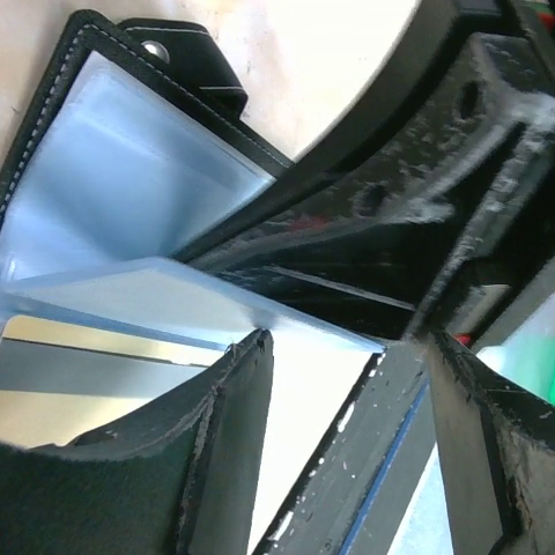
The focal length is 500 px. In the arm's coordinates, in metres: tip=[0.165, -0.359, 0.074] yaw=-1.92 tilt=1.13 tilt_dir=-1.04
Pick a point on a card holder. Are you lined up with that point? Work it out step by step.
Card holder: at (138, 161)
Spot straight below the gripper: (210, 318)
Offset right in the picture ≈ -0.033 m
Offset up in the picture ≈ 0.054 m
Picture right, in the arm's axes = (cos(yaw), sin(yaw)) = (cos(-1.92), sin(-1.92)) = (-0.342, -0.940)
Picture up, in the arm's axes = (-sin(yaw), cos(yaw)) = (0.940, -0.342)
Move = offset right × picture right + offset up × picture up = -0.033 × (-0.342, -0.940) + 0.054 × (0.940, -0.342) = (0.062, 0.013) m
Target = tip + move = (0.165, -0.359) + (0.062, 0.013) = (0.227, -0.346) m
Distance to move = √(0.062² + 0.013²) = 0.063 m
Lined up (within 0.02 m)? 0.063 ≥ 0.02, so no
